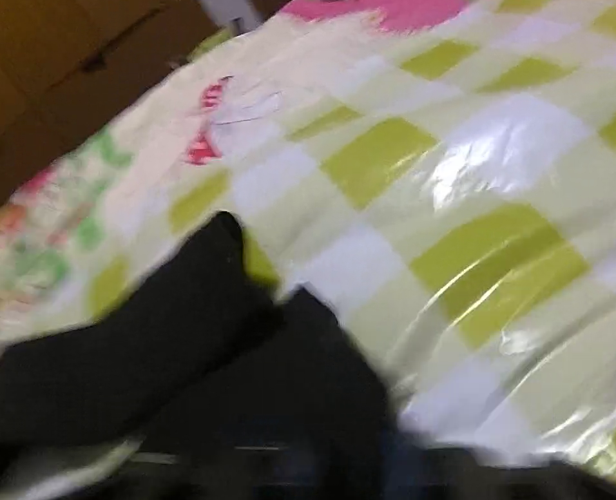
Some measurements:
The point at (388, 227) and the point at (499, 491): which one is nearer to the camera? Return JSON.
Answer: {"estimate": "point at (499, 491)"}
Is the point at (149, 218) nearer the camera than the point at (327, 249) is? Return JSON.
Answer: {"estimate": false}
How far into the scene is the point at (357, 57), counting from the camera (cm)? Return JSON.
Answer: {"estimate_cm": 42.0}
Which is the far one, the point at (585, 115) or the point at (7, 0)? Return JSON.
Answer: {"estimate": "point at (7, 0)"}
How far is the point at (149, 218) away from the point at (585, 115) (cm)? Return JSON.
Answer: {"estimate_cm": 33.5}
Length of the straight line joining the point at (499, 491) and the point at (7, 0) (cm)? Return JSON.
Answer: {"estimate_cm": 232.4}
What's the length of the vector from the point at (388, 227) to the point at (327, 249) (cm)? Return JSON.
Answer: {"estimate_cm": 3.1}
